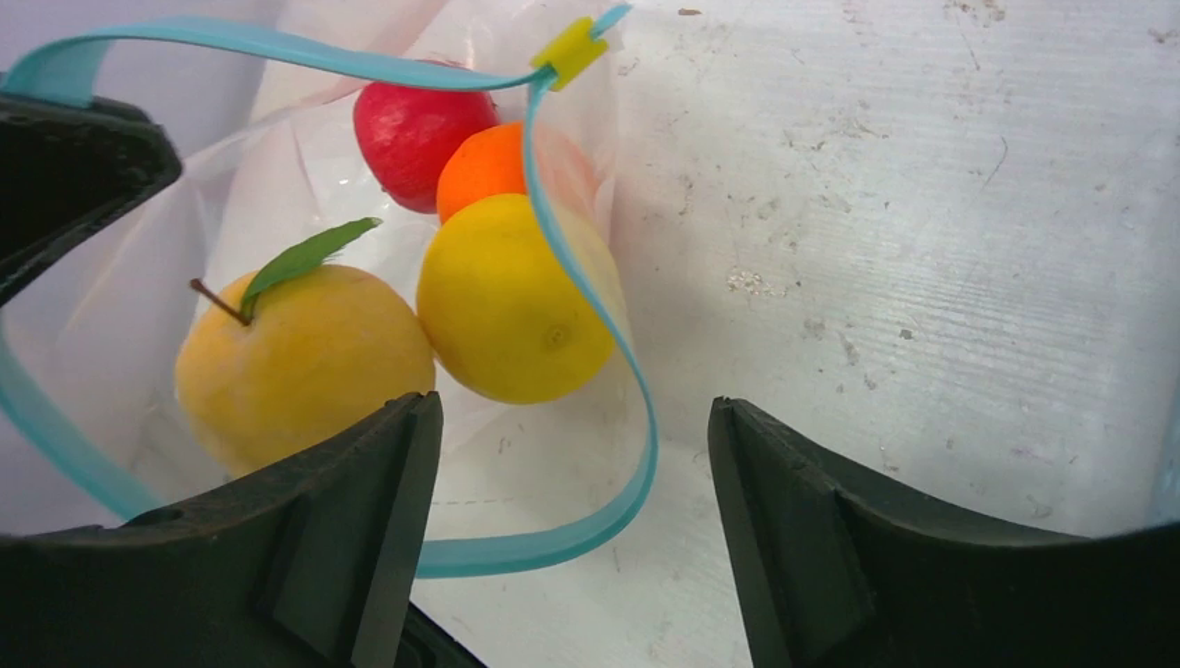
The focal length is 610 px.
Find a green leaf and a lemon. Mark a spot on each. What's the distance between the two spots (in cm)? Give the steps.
Green leaf: pixel (309, 253), depth ~ 17.9 cm
Lemon: pixel (518, 334), depth ~ 19.2 cm
Gap in the image plane ~ 6.6 cm
Depth gap = 19.2 - 17.9 = 1.3 cm
Total distance = sqrt(gap in the image plane**2 + depth gap**2) = sqrt(6.6**2 + 1.3**2) = 6.7 cm
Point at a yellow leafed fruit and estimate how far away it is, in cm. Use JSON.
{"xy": [284, 379], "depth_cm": 16.7}
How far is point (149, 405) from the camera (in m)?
0.533
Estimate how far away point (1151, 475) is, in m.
0.184
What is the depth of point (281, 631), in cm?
7.3
